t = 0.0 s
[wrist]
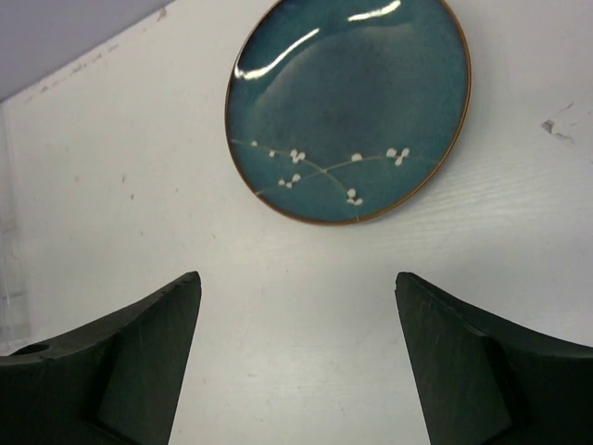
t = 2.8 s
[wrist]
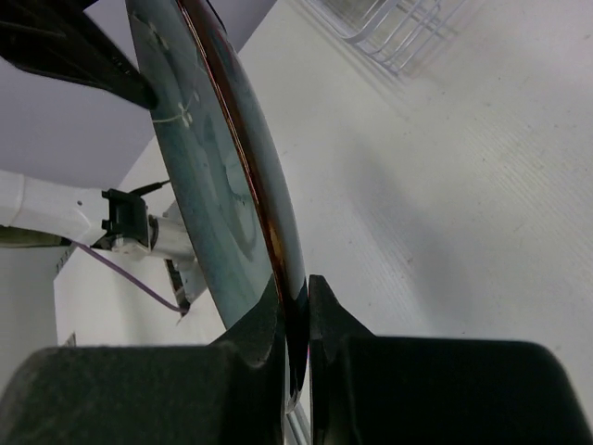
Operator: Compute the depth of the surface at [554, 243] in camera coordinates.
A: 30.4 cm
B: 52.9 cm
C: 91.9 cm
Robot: A: 30.4 cm
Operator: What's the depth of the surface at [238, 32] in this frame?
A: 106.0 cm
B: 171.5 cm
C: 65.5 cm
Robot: C: 65.5 cm
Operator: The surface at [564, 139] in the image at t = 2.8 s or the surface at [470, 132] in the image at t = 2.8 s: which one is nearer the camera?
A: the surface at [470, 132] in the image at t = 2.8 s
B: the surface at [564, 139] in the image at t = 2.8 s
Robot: B: the surface at [564, 139] in the image at t = 2.8 s
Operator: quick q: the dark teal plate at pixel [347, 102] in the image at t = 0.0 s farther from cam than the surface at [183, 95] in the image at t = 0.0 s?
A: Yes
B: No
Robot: B: No
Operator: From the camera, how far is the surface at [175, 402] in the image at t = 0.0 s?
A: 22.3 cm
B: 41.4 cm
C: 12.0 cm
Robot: C: 12.0 cm
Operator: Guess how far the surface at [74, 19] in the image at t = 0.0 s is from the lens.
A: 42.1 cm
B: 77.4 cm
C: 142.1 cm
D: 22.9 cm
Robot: A: 42.1 cm
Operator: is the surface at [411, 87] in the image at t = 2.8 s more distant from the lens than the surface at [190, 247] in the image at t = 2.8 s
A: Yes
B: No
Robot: B: No
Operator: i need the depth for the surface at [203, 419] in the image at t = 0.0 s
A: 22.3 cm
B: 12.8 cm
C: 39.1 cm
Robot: C: 39.1 cm
